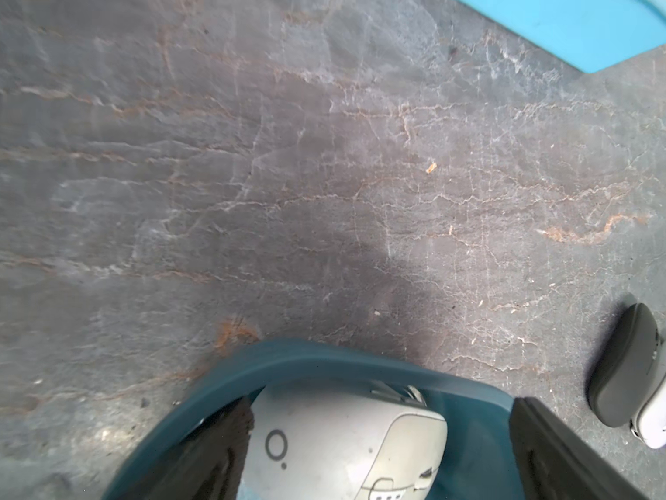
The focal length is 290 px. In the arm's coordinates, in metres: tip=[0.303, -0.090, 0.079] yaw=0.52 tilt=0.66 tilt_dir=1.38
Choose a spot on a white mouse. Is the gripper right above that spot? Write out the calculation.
White mouse: pixel (657, 418)
Where the gripper would land: (343, 383)
Gap right in the image ≈ 0.324 m
Gap up in the image ≈ -0.097 m
Image right, in the arm's axes = (cos(yaw), sin(yaw)) = (cos(0.52), sin(0.52)) = (0.868, 0.497)
Image up, in the arm's axes = (-sin(yaw), cos(yaw)) = (-0.497, 0.868)
Move = gap right · image right + gap up · image up = 0.324 · (0.868, 0.497) + (-0.097) · (-0.497, 0.868) = (0.329, 0.077) m
New position = tip + move = (0.303, -0.090) + (0.329, 0.077) = (0.632, -0.013) m
Length of the move = √(0.329² + 0.077²) = 0.338 m
Lined up (within 0.02 m)? 0.338 ≥ 0.02, so no
